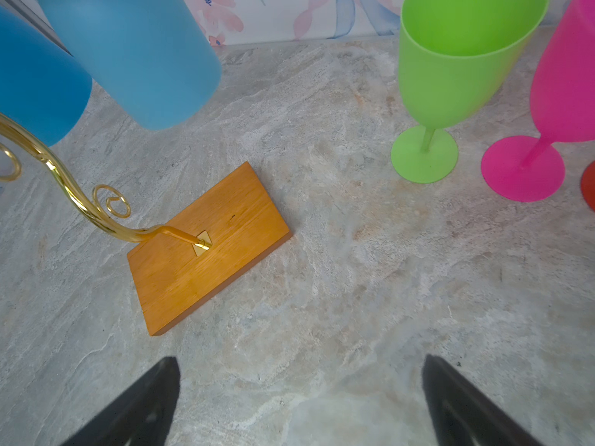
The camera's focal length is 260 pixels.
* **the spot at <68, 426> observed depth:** 33.5 cm
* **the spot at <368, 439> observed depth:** 24.4 cm
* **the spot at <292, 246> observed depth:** 32.5 cm
